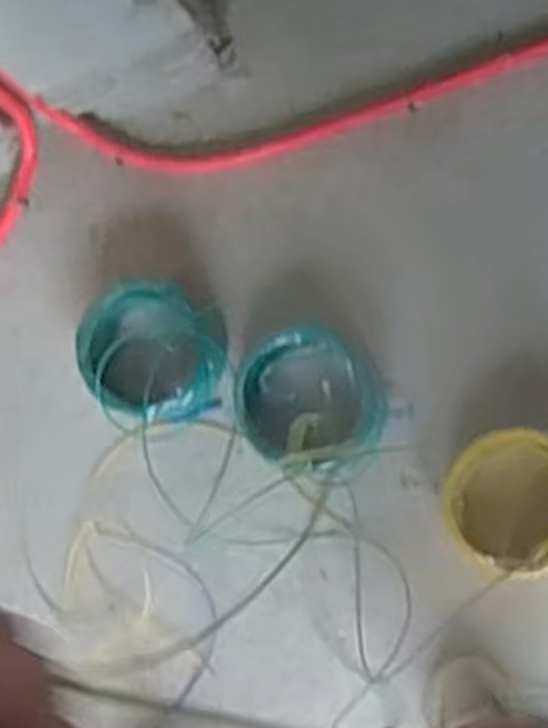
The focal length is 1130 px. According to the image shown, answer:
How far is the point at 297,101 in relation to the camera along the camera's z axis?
1.492 meters

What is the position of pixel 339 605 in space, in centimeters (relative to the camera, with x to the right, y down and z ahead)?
(8.0, 29.8, 138.1)

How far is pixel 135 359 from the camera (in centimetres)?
142.1

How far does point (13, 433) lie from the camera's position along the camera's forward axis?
1.524m

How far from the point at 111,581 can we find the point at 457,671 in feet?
1.465

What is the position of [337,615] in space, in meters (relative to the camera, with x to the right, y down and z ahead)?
(0.078, 0.310, 1.381)

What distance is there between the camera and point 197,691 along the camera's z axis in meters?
1.408

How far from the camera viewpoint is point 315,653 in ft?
4.556

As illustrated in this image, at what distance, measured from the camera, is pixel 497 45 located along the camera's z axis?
1.443 m

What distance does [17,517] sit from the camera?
4.950 ft

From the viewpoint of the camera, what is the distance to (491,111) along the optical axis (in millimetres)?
1396

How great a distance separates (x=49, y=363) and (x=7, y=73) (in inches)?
14.46

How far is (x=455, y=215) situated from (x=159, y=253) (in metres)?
0.387

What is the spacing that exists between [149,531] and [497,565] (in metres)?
0.428

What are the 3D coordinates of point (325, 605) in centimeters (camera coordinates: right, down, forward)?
(6.3, 29.8, 138.4)

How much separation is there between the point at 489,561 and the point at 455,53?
0.643 metres

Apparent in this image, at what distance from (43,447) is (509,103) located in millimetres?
739

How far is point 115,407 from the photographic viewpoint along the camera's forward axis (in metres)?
1.434

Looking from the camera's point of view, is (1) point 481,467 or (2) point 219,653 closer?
(1) point 481,467

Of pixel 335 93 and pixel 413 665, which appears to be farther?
pixel 335 93
